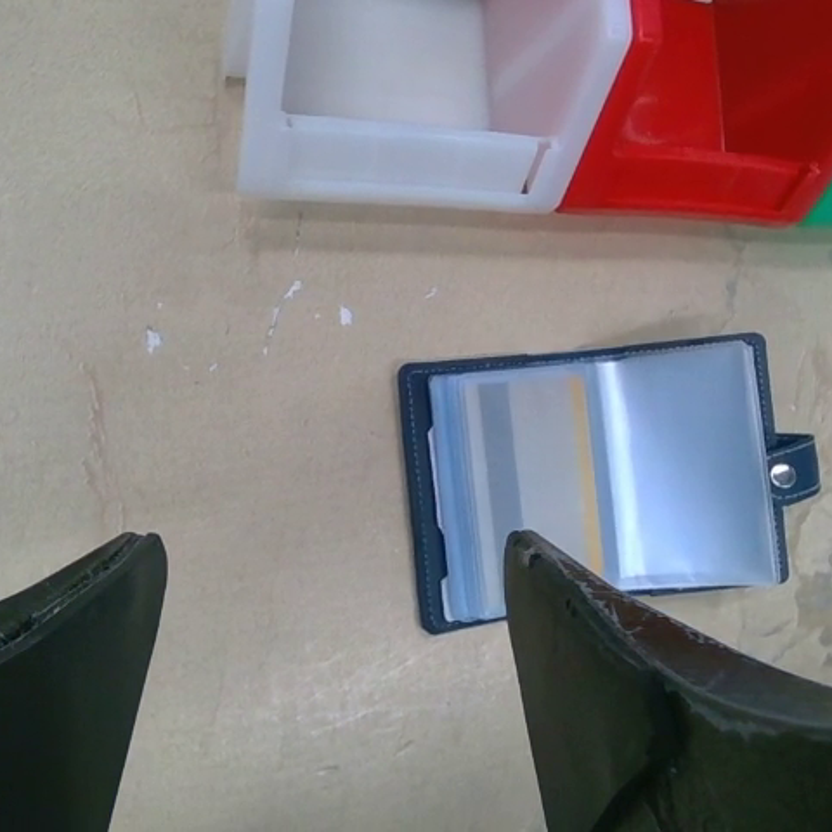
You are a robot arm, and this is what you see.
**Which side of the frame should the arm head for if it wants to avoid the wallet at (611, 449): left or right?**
left

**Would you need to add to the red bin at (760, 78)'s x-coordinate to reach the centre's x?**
no

